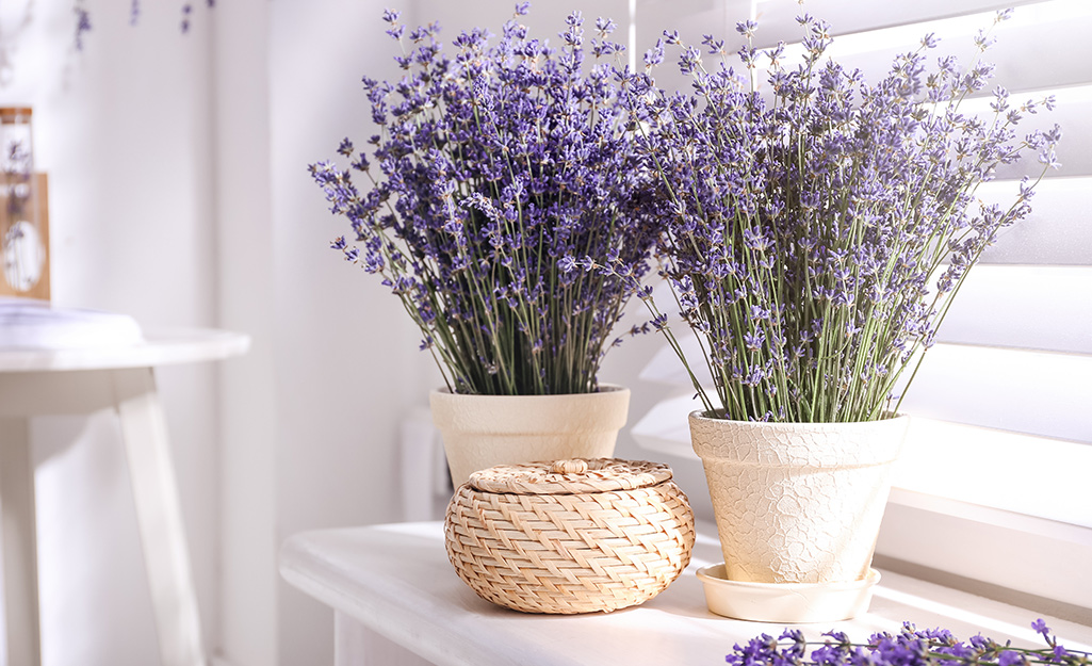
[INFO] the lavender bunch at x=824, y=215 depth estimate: 1.004 m
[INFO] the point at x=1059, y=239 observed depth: 1.075 m
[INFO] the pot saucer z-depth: 1.014 m
